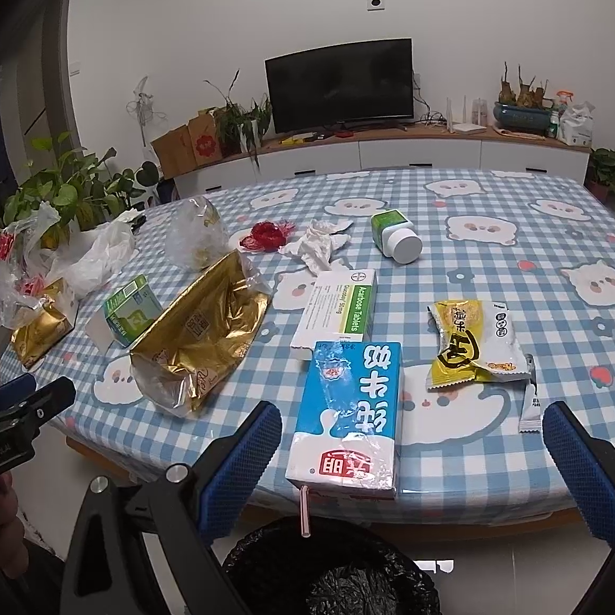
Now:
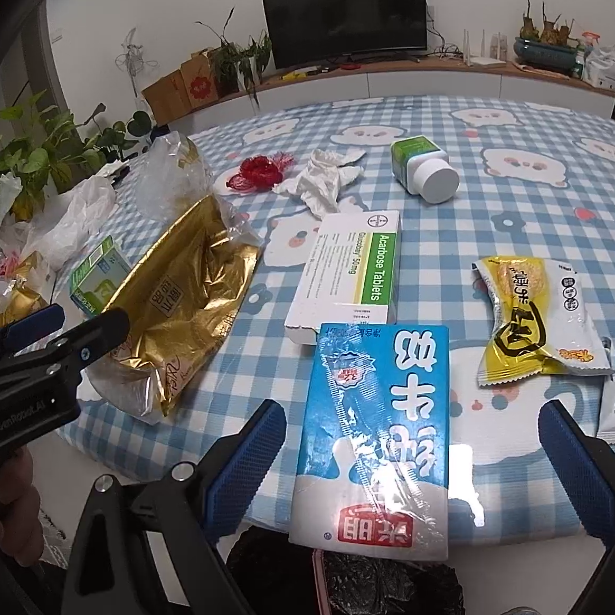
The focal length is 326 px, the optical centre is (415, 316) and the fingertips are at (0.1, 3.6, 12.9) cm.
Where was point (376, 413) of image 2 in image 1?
[349, 394]
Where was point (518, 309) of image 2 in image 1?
[456, 335]
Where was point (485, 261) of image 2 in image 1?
[436, 304]
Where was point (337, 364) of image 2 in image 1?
[325, 366]
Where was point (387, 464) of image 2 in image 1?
[354, 425]
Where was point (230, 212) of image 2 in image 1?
[249, 266]
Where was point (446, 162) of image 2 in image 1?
[412, 231]
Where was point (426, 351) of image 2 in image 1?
[384, 357]
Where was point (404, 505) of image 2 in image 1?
[365, 451]
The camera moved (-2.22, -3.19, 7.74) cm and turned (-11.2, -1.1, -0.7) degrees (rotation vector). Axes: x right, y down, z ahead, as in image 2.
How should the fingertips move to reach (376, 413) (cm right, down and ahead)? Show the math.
In image 1: (349, 394)
Lens distortion: small
With the camera's turn undone = (349, 394) rotated by (11.2, 1.1, 0.7) degrees = (357, 328)
Shift in y = 328 - 413 = -85 px
Pixels from centre = 328 - 316 = 12 px
Depth = (focal length × move down - pixels from centre × move ahead) / shift = (326 × (-3.19) - 12 × 7.74) / (-85) = (-1039.94 - 92.88) / (-85) = -1132.82 / (-85) = 13.3 cm
Right of the camera ≈ -1.7 cm
Down from the camera ≈ 4.1 cm
From the fingertips = (right, down, depth) - fingertips = (-1.7, 4.1, 13.3) - (0.1, 3.6, 12.9) = (-1.8, 0.5, 0.4) cm
If I closed now, would that point be between the fingertips? yes
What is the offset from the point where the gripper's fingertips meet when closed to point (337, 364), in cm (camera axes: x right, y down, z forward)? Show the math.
In image 1: (325, 366)
Lens distortion: small
With the camera's turn undone = (325, 366) rotated by (11.2, 1.1, 0.7) degrees = (332, 301)
Shift in y = 301 - 364 = -63 px
Pixels from centre = 301 - 316 = -15 px
Depth = (focal length × move down - pixels from centre × move ahead) / shift = (326 × (-3.19) - (-15) × 7.74) / (-63) = (-1039.94 - (-116.1)) / (-63) = -923.84 / (-63) = 14.7 cm
Right of the camera = (x - centre x) × depth / focal length = (337 - 415) × 14.7 / 326 = -3.5 cm
Down from the camera = (y - centre y) × depth / focal length = (364 - 316) × 14.7 / 326 = 2.2 cm
From the fingertips = (right, down, depth) - fingertips = (-3.5, 2.2, 14.7) - (0.1, 3.6, 12.9) = (-3.6, -1.4, 1.8) cm
If I closed now, would that point be between the fingertips? no
